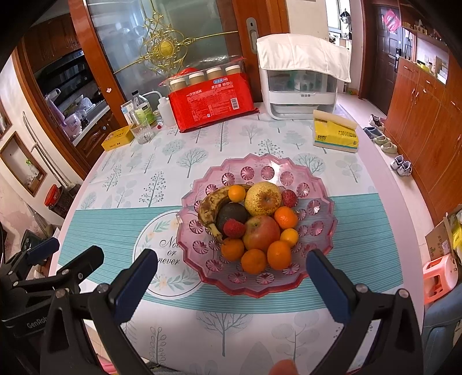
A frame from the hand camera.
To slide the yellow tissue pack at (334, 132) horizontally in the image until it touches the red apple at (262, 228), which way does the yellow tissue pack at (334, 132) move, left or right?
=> left
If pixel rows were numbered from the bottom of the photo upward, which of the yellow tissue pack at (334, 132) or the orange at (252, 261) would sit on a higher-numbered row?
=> the yellow tissue pack
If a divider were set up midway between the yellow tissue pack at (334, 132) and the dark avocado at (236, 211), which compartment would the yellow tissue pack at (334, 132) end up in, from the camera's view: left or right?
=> right
